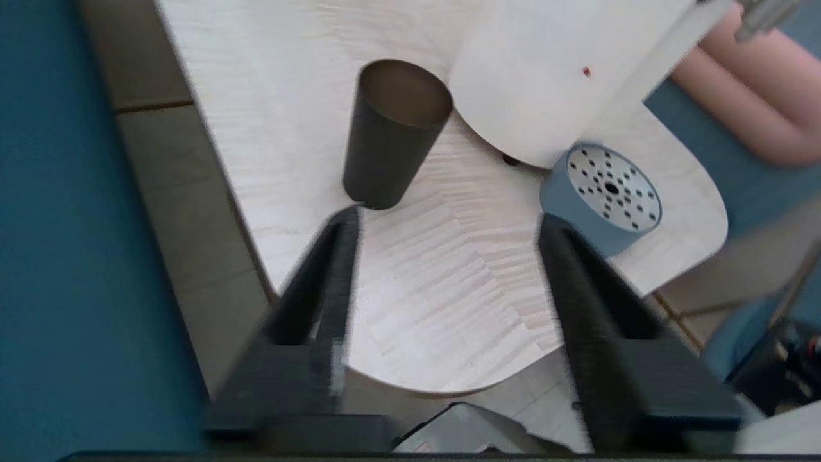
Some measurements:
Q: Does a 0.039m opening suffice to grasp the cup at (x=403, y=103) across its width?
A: no
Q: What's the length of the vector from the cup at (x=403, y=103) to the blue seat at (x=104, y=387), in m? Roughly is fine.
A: ~0.48m
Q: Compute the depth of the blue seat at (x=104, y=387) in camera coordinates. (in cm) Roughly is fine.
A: Roughly 49cm from the viewpoint.
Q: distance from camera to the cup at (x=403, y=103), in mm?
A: Somewhere near 354mm.
